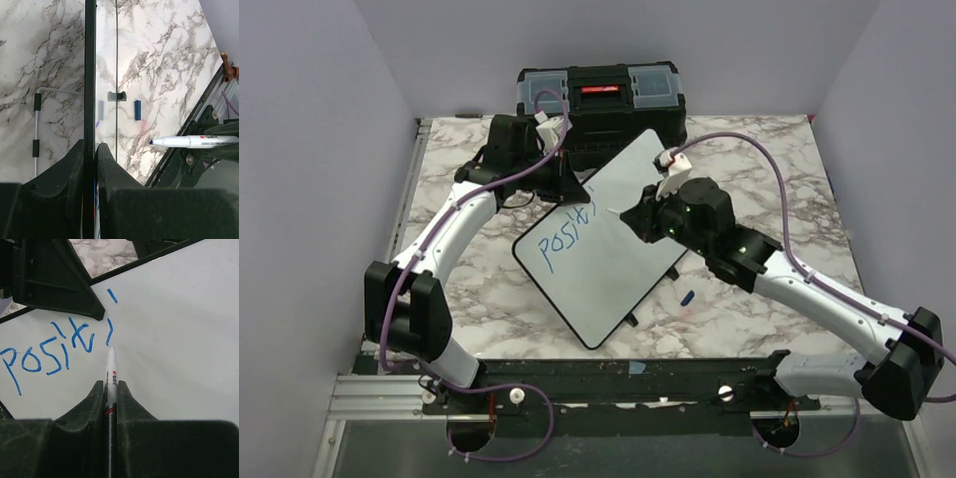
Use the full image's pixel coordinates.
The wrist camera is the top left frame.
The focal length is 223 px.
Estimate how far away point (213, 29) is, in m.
0.686
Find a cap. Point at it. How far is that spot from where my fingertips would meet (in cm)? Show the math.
Where the fingertips would meet: pixel (90, 148), depth ≈ 14.9 cm
Cap: pixel (137, 109), depth ≈ 46.5 cm
Forward = object depth − fingertip depth = 46.5 − 14.9 = 31.6 cm
Right of the fingertips ≈ 8.4 cm
Down from the fingertips ≈ -4.0 cm
Total distance = √(forward² + right² + down²) = √(31.6² + 8.4² + (-4.0)²) = 32.9 cm
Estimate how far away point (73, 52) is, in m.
0.381
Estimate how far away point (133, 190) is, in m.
0.034
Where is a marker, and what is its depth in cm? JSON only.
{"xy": [195, 141], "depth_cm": 17.1}
